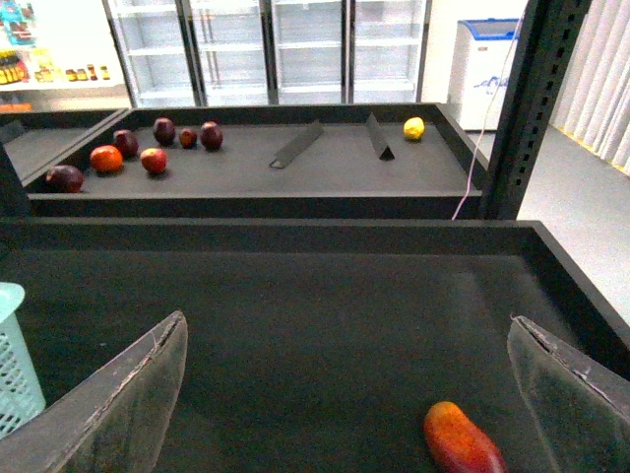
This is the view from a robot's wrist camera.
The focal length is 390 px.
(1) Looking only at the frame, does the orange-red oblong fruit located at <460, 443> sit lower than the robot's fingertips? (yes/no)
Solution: Yes.
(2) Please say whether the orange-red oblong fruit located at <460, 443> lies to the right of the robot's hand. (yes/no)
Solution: Yes
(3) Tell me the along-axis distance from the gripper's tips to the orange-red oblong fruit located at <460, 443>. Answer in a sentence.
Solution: The remaining forward travel before the fingers are even with the orange-red oblong fruit located at <460, 443> is 0.186 metres.
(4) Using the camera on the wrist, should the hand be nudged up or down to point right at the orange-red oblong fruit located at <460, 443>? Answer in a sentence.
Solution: To aim directly at the orange-red oblong fruit located at <460, 443>, the end effector must shift, in its own camera frame, down.
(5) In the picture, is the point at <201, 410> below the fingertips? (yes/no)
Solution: Yes.
